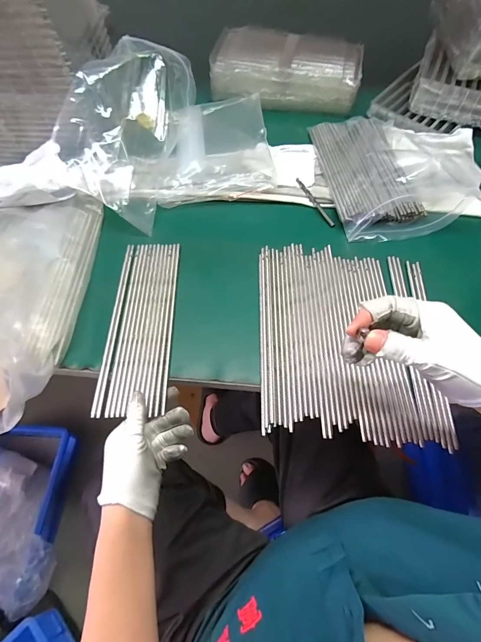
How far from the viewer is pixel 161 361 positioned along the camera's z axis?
0.415 metres

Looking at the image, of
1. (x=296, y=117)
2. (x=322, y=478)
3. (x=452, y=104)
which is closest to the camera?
(x=322, y=478)

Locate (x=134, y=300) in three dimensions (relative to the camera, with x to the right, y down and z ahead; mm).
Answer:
(-145, -28, 458)

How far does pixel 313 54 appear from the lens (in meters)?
0.619

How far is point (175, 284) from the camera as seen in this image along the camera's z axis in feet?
1.540

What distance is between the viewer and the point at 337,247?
0.512 metres

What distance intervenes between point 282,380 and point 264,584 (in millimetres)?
195

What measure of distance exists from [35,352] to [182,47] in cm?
102.9

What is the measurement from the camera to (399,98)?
635 millimetres

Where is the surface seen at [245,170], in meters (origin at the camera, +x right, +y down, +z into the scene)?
(0.009, -0.256, 0.567)

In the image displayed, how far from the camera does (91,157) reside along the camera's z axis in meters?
0.494

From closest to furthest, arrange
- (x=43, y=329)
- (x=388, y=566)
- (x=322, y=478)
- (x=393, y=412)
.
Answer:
1. (x=388, y=566)
2. (x=393, y=412)
3. (x=43, y=329)
4. (x=322, y=478)

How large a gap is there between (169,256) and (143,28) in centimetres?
87.1

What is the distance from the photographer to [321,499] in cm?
49.7

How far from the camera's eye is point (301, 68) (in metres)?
0.603

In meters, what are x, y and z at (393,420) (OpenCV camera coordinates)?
(0.169, 0.110, 0.370)

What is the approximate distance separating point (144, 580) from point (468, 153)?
776 mm

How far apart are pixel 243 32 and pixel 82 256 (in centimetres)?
57.3

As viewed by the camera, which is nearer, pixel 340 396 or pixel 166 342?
pixel 340 396

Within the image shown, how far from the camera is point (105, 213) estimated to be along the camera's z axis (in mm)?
529

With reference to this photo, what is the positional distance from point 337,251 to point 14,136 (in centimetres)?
54.3

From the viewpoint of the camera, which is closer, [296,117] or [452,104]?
[452,104]

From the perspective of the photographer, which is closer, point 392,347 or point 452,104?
point 392,347
